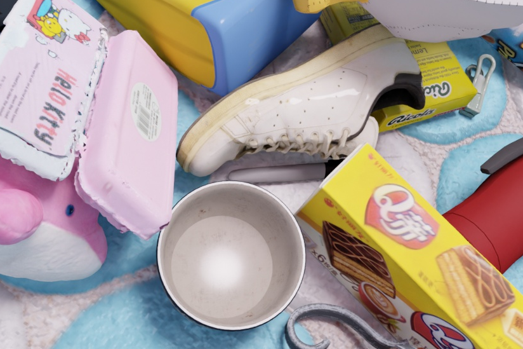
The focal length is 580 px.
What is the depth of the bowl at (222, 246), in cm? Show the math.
Opposite edges: (231, 181), (231, 331)
Physical size ≈ 12.0 cm
Size in pixels = 331 - 181 = 150 px
Distance = focal length * physical size / size in pixels = 580 * 12.0 / 150 = 46.4 cm
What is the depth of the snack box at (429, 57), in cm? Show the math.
Opposite edges: (356, 2), (421, 121)
Physical size ≈ 14.9 cm
Size in pixels = sqrt((421 - 356)^2 + (121 - 2)^2) = 136 px
Distance = focal length * physical size / size in pixels = 580 * 14.9 / 136 = 63.5 cm
